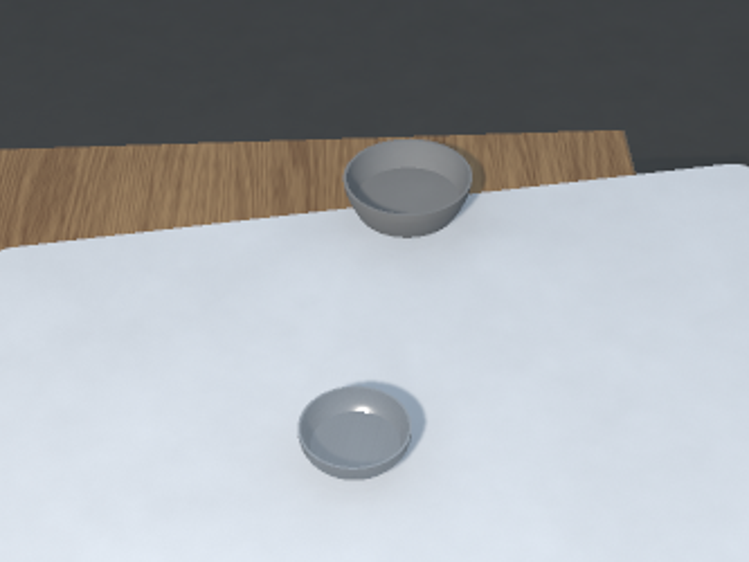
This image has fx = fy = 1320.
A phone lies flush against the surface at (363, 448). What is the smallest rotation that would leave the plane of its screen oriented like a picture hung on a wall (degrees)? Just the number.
90
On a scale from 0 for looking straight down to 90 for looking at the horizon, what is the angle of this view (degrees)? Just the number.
49
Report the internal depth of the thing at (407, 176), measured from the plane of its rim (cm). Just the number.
1.5
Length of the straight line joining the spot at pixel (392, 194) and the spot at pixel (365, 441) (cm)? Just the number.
18.0
